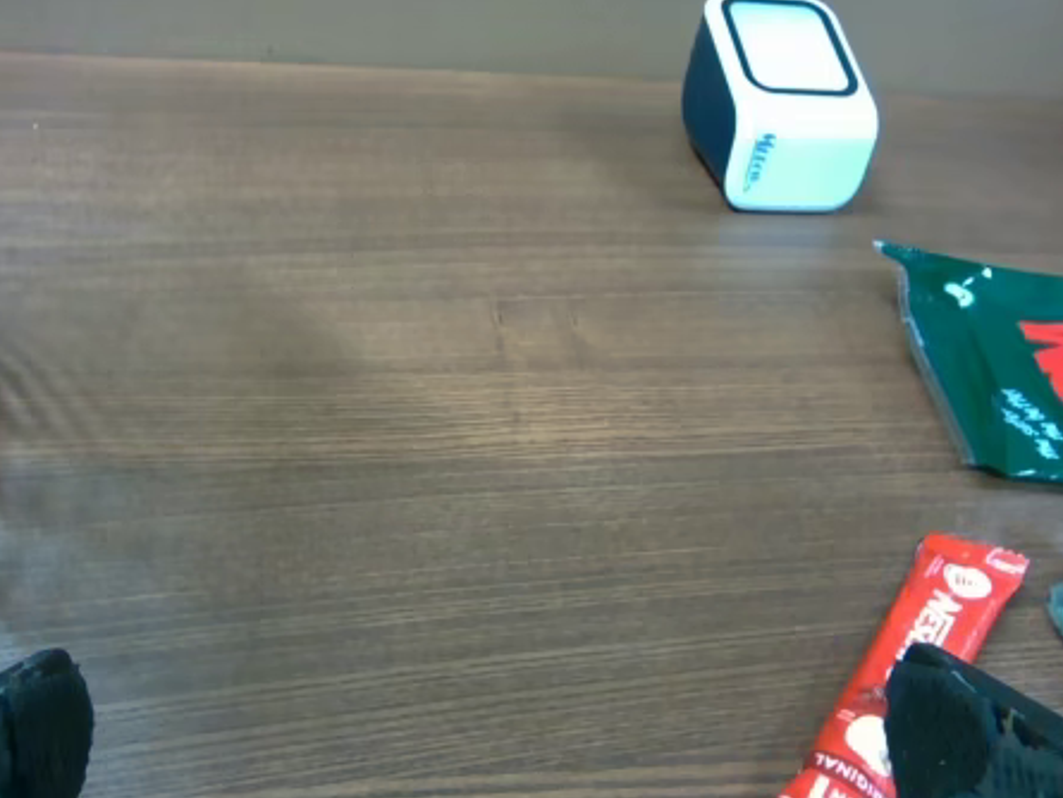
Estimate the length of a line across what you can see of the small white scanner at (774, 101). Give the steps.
Actual span ≈ 11.3 cm
Edges: (684, 101), (873, 101)
Span in the image = 873 - 684 = 189 px
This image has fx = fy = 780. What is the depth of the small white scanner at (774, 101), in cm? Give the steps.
Depth = focal length * actual span / span in the image = 780 * 11.3 / 189 = 46.6 cm
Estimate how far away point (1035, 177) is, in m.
0.540
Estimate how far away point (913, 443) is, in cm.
33.5
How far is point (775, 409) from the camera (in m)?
0.341
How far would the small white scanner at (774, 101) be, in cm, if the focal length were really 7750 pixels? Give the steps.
Depth = focal length * actual span / span in the image = 7750 * 11.3 / 189 = 463.4 cm
